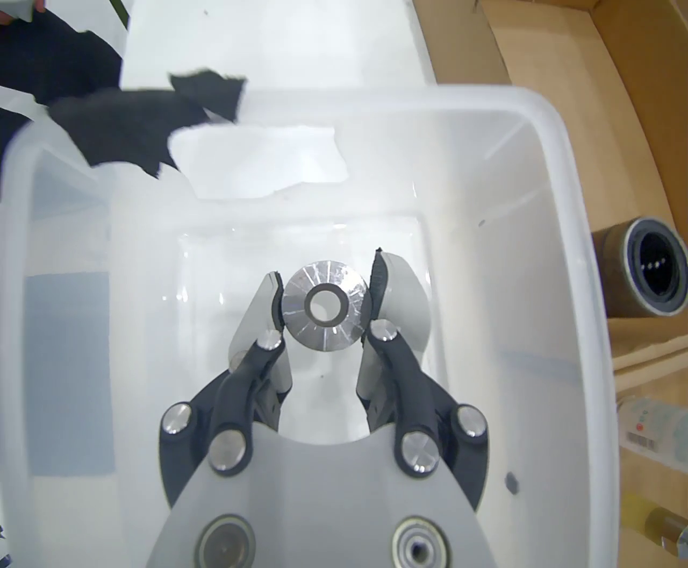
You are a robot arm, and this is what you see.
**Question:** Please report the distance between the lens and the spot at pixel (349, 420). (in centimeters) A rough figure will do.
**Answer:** Its depth is about 16 cm.

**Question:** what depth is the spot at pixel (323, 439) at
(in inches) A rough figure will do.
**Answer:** It's about 6 in away.

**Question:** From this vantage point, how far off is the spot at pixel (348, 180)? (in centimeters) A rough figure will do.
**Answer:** 14 cm from the camera.

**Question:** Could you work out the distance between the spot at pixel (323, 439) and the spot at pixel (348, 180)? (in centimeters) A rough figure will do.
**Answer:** 16 cm or so.

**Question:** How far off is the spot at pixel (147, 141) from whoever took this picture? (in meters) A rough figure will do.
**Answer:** The depth is 0.09 m.

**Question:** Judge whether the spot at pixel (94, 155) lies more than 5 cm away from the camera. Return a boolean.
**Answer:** True

